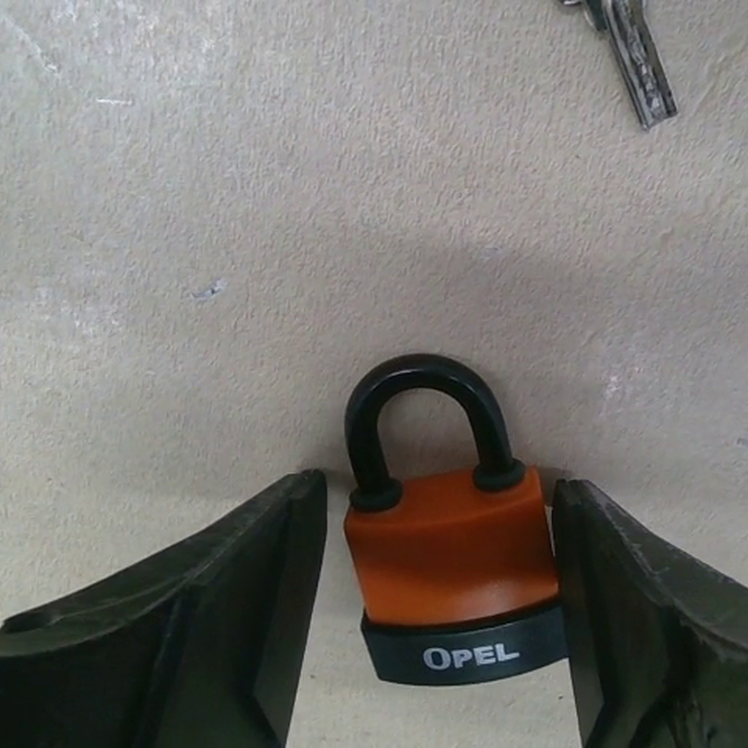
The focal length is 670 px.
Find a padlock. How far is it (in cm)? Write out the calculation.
Location: (448, 538)
Edges: (416, 353), (473, 682)
Apparent size = √((473 − 416)² + (682 − 353)²) = 334 px
True size ≈ 7.0 cm
Distance = focal length × true size ÷ apparent size = 670 × 7.0 ÷ 334 = 14.0 cm
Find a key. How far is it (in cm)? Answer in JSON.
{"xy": [631, 38], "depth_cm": 11.2}
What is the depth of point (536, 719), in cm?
18.7
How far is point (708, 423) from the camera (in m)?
0.147
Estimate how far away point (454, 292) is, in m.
0.132
